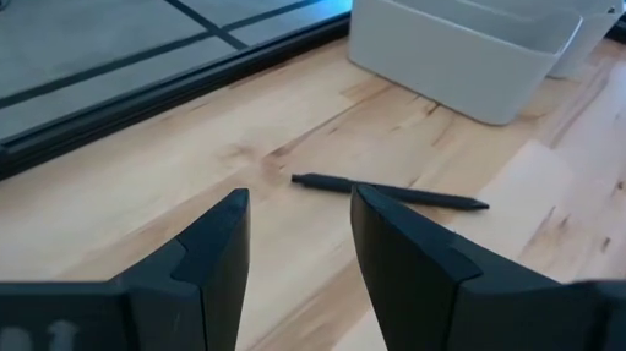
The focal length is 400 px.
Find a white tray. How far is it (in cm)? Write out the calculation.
Location: (472, 55)
Opposite edges: (352, 11), (547, 73)
Span in pixels = √((547 - 352)² + (73 - 11)²) = 205 px
Physical span ≈ 17.7 cm
Distance = focal length · physical span / span in pixels = 400 · 17.7 / 205 = 34.5 cm
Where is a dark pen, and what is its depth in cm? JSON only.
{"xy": [330, 184], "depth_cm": 29.1}
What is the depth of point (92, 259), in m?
0.236
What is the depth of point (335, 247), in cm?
25.7
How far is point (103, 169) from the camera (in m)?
0.291
